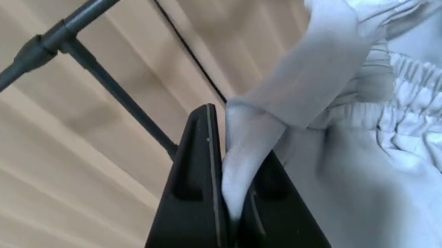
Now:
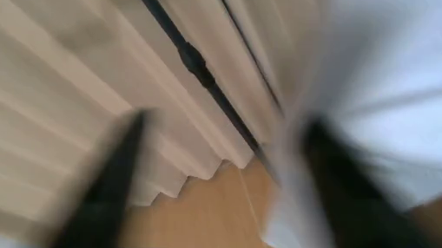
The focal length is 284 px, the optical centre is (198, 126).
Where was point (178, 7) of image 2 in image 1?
[175, 93]
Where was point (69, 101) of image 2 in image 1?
[74, 171]
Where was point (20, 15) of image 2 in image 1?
[35, 102]
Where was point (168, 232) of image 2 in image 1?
out of view
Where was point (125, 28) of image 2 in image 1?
[127, 110]
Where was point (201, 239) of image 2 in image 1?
out of view
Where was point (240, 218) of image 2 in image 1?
out of view
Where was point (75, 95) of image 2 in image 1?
[80, 166]
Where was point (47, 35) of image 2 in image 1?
[58, 118]
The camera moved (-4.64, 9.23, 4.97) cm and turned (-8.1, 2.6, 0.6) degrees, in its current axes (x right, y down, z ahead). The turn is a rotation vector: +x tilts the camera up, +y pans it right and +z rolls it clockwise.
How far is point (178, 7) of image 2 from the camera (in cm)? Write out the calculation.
In image 1: (175, 93)
Lens distortion: small
With the camera's turn undone = (175, 93) rotated by (8.1, -2.6, -0.6) degrees = (161, 51)
Disparity in y = 51 - 7 = 44 px
Pixels from centre = 51 - 126 = -75 px
Depth = (focal length * move down - pixels from centre * move ahead) / disparity = (284 * 9.23 - (-75) * 4.97) / 44 = (2621.32 - (-372.75)) / 44 = 2994.07 / 44 = 68.0 cm
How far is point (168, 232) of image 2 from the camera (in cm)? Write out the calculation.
In image 1: out of view, so can't triangulate
Depth by eye ≈ 132.8 cm
